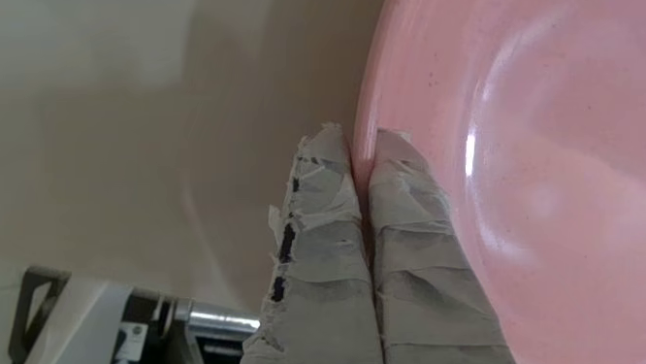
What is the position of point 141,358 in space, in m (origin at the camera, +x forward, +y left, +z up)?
(0.916, 0.268, -0.260)

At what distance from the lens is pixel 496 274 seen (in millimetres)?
181

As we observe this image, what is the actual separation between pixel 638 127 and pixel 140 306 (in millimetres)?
792

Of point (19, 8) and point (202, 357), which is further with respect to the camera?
point (202, 357)

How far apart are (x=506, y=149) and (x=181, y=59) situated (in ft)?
0.299

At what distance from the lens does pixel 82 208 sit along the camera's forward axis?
0.458ft

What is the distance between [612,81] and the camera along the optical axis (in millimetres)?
179

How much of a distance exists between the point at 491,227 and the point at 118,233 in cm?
10.1

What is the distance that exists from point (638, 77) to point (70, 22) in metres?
0.152

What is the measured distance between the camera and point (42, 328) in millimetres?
851

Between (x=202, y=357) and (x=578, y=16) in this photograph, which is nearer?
(x=578, y=16)

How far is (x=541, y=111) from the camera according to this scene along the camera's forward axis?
0.575ft

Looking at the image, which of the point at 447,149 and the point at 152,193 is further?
the point at 447,149

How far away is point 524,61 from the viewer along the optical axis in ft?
0.555

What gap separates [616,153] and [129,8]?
0.460 ft

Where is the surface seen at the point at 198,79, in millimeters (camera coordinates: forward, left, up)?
(140, 28, 23)

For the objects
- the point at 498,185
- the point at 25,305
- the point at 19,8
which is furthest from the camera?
the point at 25,305

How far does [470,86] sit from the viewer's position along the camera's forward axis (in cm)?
16.4

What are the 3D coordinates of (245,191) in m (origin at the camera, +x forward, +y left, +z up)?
(0.151, 0.019, -0.002)

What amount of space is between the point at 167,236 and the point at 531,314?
0.110 meters

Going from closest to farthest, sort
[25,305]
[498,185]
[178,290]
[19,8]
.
1. [19,8]
2. [178,290]
3. [498,185]
4. [25,305]

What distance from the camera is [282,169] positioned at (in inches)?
6.01

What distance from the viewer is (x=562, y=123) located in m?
0.178
